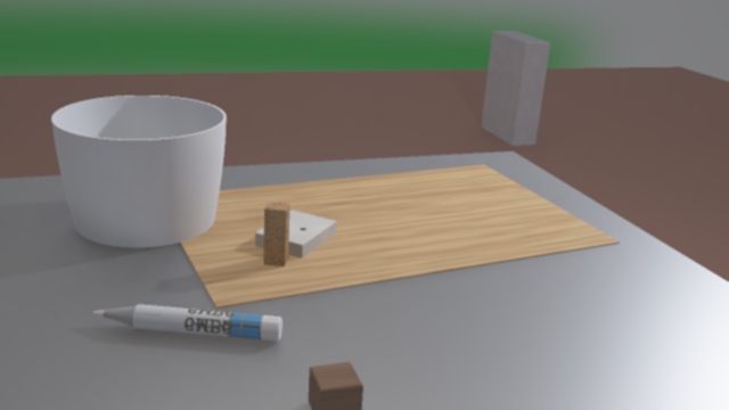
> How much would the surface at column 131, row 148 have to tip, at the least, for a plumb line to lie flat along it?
About 2°
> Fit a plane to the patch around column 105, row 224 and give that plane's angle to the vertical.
About 9°
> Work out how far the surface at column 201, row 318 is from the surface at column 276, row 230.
About 12.2 cm
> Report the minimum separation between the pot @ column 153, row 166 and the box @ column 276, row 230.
About 6.7 cm
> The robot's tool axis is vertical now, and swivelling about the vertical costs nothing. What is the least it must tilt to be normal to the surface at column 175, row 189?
About 83°
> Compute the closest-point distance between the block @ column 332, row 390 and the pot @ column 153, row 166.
About 24.7 cm
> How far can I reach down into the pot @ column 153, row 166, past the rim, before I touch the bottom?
About 9.5 cm
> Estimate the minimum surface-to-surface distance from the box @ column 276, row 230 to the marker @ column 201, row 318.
About 10.2 cm
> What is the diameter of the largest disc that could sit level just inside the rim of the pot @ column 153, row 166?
About 14.5 cm
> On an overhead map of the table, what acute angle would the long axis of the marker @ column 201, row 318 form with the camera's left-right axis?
About 4°
